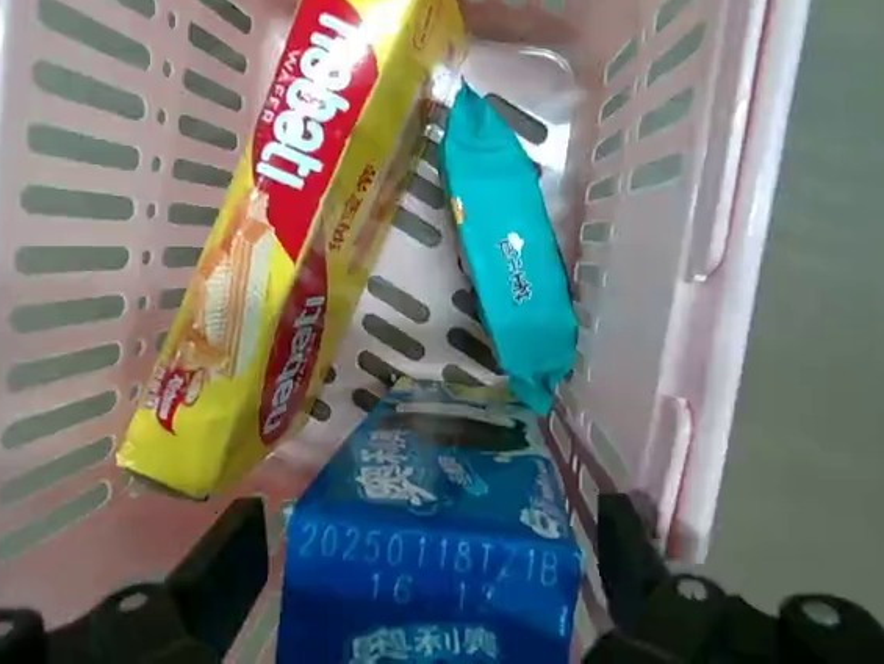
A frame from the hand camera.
In a mirror-image copy of the picture, is the blue packet near <434, 550> farther left than the yellow snack near <291, 248>?
yes
If the arm is centered on the blue packet near <434, 550> and needs to be centered on the yellow snack near <291, 248>, does it move right or left in the camera view?
left
To get the blue packet near <434, 550> sharp after focusing on the slim teal packet near <515, 265>, would the focus have to move closer in?
yes
